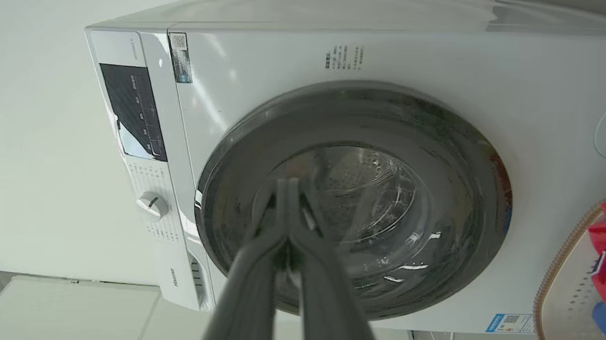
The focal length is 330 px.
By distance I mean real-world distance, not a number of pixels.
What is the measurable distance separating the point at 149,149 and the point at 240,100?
18.2 centimetres

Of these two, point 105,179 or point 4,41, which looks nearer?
point 4,41

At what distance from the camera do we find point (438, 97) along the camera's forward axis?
1.470ft

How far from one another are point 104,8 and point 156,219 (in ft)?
2.472

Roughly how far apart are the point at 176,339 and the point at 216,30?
53.76 inches

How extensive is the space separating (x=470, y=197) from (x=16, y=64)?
1.371 m

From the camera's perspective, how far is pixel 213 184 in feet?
1.590

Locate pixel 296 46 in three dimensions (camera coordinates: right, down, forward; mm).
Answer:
(-9, -156, 415)

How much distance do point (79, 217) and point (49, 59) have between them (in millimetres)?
691

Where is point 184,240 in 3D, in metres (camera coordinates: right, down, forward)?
(-0.226, 0.133, 0.611)

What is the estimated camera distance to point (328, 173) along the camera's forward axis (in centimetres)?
56.3

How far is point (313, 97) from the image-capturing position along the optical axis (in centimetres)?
40.8

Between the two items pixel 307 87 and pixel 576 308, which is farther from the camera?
pixel 576 308

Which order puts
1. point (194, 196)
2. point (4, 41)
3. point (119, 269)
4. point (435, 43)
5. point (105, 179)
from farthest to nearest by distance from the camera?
1. point (119, 269)
2. point (105, 179)
3. point (4, 41)
4. point (194, 196)
5. point (435, 43)

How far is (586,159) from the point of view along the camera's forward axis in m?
0.494

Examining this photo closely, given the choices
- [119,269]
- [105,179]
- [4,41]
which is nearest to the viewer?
[4,41]

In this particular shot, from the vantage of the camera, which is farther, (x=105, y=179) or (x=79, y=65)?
(x=105, y=179)

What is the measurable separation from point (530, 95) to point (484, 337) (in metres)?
0.852

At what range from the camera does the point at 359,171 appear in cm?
56.6

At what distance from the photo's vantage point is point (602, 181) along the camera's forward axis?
515 millimetres

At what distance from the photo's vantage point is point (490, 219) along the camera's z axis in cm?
50.0

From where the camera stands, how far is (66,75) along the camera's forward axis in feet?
3.423

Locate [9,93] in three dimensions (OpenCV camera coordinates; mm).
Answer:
(-1035, -271, 1077)
